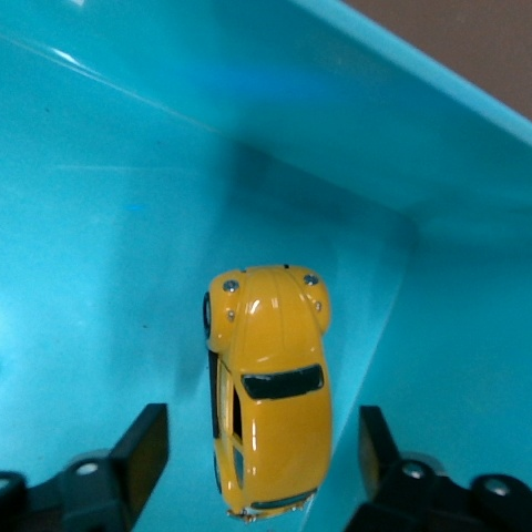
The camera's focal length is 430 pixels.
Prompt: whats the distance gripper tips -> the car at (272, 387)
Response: 20 mm in a straight line.

